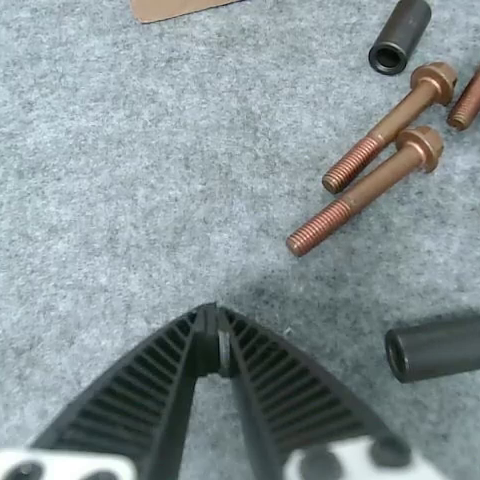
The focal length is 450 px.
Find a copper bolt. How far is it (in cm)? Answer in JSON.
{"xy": [420, 145], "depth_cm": 18.0}
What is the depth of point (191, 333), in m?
0.116
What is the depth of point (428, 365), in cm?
14.5
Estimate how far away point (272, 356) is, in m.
0.107
